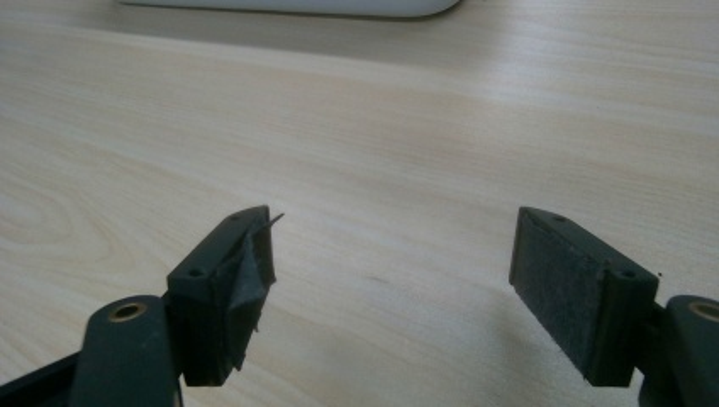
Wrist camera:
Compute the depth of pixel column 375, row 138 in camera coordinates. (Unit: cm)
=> ~17.5 cm
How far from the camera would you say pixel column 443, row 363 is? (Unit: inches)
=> ~4.7 in
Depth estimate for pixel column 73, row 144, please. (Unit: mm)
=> ~214 mm
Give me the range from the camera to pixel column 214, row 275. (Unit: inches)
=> ~2.6 in
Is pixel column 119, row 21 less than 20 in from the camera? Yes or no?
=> yes
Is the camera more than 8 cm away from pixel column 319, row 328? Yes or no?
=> yes
